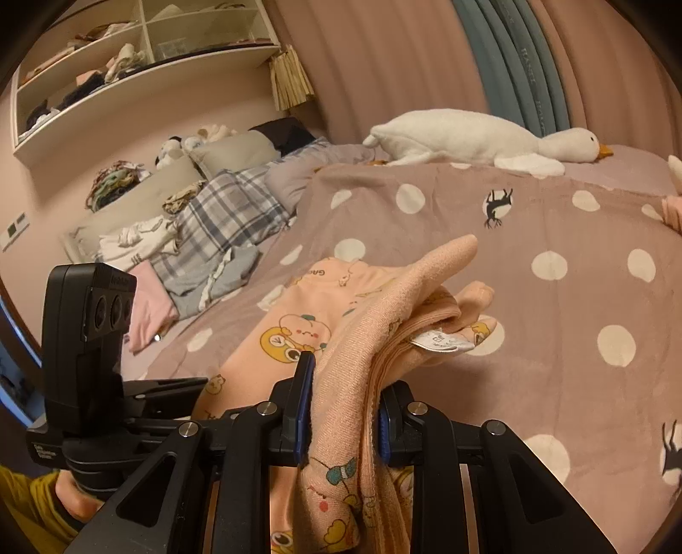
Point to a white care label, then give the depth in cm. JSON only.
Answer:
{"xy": [441, 343], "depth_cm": 10.7}

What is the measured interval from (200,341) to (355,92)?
1.466 meters

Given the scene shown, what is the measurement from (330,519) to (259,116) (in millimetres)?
1804

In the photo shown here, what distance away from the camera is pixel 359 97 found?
3.893 feet

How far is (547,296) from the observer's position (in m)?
0.288

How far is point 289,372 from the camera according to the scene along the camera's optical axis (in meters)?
0.158

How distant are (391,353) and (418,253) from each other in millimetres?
424

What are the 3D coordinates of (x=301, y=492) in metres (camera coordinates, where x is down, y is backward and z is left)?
(0.071, -0.073, 0.014)

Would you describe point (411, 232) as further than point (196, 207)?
No

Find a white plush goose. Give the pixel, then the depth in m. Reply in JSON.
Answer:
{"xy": [477, 136], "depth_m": 0.515}

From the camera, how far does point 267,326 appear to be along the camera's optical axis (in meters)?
0.183

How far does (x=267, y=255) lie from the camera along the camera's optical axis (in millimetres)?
735

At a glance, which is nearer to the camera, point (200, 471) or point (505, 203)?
point (200, 471)

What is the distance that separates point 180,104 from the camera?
3.328ft

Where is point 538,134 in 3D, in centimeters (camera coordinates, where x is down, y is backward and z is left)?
(-68.7, -73.9, -85.7)

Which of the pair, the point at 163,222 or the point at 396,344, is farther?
the point at 163,222

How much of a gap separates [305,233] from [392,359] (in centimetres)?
63.2

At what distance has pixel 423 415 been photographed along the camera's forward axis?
77 millimetres

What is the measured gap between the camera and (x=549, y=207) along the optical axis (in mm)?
363
